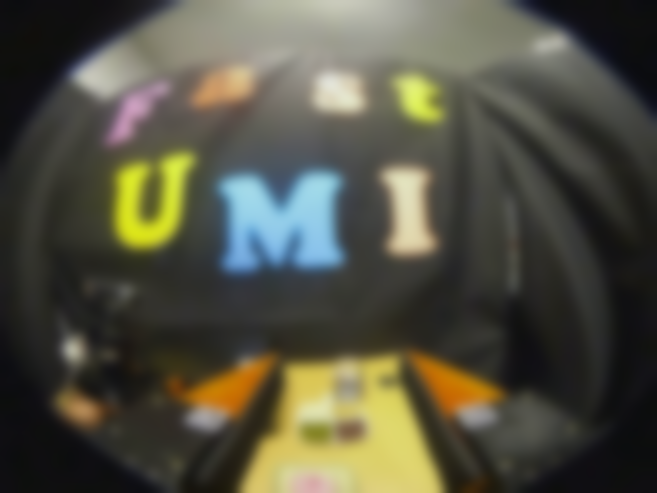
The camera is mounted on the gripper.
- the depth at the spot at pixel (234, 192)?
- Approx. 0.590 m
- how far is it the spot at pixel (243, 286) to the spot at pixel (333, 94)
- Approx. 0.714 m
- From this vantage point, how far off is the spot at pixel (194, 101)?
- Approx. 0.545 m
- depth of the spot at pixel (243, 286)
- Approx. 0.615 m
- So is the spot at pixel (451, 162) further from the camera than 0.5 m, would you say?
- Yes
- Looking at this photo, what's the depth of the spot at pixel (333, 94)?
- Approx. 0.612 m
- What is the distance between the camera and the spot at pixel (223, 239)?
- Approx. 0.599 m
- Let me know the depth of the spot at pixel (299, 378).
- Approx. 0.574 m
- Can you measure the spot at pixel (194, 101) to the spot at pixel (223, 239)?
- Approx. 0.550 m
